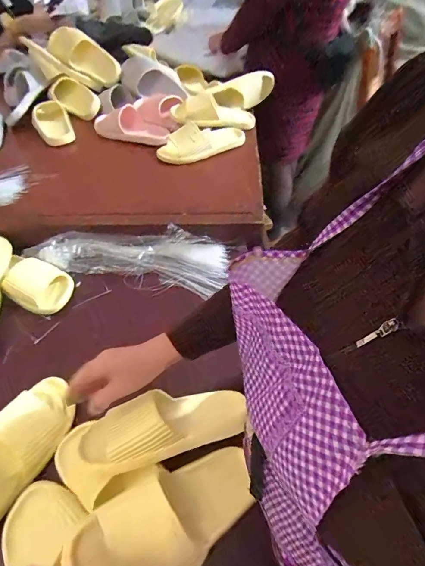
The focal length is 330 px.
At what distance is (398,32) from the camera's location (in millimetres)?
1461

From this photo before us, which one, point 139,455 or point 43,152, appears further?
point 43,152

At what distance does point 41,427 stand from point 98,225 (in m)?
0.42

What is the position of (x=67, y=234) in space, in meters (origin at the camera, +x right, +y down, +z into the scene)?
(-0.324, -0.108, 0.744)

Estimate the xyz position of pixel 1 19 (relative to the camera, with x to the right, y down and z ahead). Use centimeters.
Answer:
(-97.6, -122.3, 154.5)

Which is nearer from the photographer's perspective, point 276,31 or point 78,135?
point 78,135

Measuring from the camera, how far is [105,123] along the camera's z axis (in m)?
1.00

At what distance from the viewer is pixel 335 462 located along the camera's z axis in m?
0.21

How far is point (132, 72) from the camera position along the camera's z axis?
103.9cm

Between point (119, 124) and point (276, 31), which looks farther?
point (276, 31)

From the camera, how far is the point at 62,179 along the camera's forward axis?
0.88 meters

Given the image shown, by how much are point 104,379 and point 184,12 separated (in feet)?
6.25

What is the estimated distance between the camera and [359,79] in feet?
4.67

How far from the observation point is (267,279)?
0.31 m

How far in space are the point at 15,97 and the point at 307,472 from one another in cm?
135.6

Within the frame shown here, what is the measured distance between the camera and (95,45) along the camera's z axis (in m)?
1.05

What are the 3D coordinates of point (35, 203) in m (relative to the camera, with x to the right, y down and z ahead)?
(-0.446, -0.200, 0.839)

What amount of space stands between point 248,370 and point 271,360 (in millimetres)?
51

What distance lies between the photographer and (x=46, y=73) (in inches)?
40.57

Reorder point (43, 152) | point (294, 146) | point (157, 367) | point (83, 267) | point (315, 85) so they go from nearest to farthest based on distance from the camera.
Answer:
1. point (157, 367)
2. point (83, 267)
3. point (43, 152)
4. point (315, 85)
5. point (294, 146)

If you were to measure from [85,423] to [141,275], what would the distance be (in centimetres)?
31.5

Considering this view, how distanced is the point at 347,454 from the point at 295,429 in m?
0.05

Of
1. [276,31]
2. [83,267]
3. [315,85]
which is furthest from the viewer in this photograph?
[315,85]
